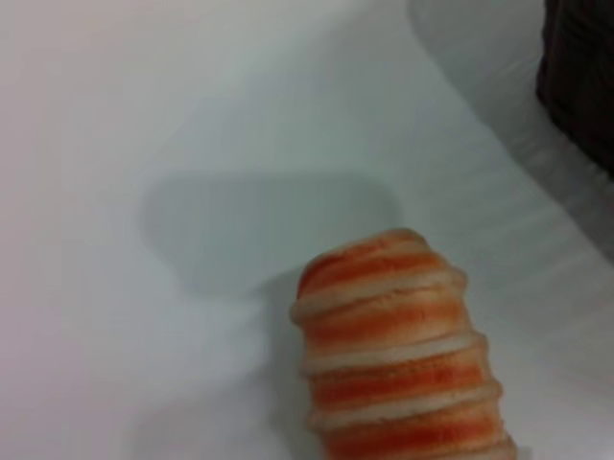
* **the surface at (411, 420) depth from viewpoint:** 0.174 m
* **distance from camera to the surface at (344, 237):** 0.240 m
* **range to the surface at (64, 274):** 0.239 m
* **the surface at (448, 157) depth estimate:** 0.250 m
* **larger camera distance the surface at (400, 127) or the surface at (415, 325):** The surface at (400, 127)
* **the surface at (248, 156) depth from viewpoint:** 0.253 m
